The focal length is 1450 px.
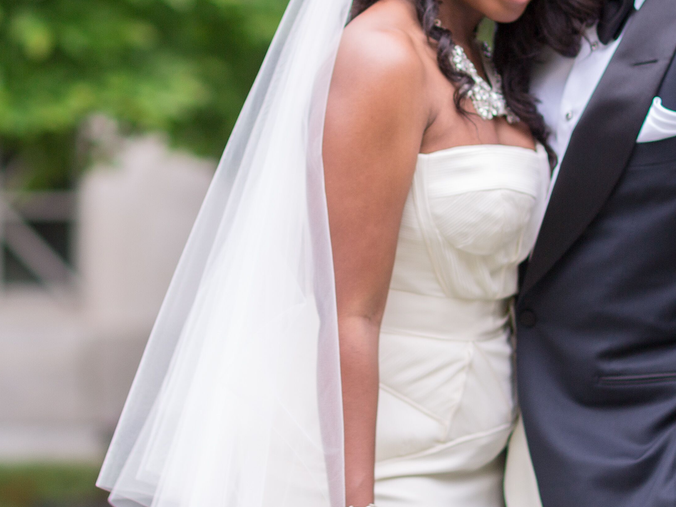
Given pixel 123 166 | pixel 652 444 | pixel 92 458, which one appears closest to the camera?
pixel 652 444

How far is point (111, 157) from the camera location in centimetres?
851

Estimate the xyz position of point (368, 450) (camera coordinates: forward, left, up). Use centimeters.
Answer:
(268, -6, -36)

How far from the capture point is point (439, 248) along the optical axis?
275 centimetres

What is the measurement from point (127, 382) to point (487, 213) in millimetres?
11077

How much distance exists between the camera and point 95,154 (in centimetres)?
862

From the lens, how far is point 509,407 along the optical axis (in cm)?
290

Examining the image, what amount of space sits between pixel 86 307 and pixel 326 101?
11.2 metres

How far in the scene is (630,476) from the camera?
8.76 feet

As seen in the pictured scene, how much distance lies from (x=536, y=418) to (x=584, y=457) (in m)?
0.13

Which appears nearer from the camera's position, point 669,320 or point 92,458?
point 669,320

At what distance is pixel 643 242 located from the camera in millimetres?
2680

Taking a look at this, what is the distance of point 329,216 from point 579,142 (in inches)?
19.1

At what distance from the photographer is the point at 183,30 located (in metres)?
7.35

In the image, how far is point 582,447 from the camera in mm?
2729

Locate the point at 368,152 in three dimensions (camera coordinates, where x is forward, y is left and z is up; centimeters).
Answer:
(264, -6, 18)

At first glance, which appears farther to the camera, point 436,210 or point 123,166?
point 123,166

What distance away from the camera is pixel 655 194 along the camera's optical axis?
105 inches

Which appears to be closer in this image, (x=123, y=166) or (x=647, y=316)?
(x=647, y=316)

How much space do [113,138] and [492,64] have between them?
634 centimetres

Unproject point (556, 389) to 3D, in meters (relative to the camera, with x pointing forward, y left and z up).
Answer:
(2.78, -0.42, -0.26)

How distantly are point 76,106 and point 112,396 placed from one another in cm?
707

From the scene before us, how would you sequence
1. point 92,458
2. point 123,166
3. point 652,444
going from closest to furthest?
point 652,444, point 123,166, point 92,458
